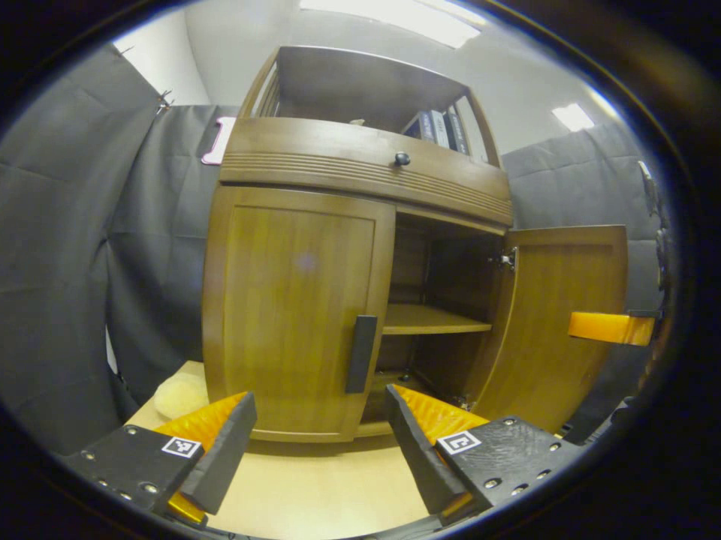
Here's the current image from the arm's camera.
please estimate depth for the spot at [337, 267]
about 36.9 centimetres
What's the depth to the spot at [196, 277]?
about 75.5 centimetres
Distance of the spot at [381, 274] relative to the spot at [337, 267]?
about 7.2 centimetres
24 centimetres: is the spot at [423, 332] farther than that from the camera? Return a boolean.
true
